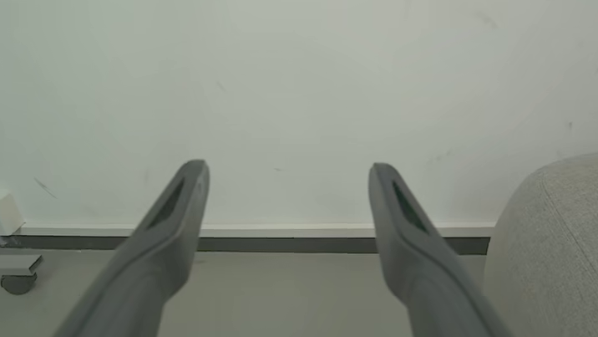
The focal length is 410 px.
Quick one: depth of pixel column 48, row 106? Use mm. approx. 775 mm
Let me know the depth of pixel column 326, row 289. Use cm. approx. 75.8 cm
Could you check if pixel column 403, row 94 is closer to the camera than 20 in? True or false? false
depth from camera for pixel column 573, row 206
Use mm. approx. 364 mm
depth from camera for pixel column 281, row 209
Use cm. approx. 80.5 cm
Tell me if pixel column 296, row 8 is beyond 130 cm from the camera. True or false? false
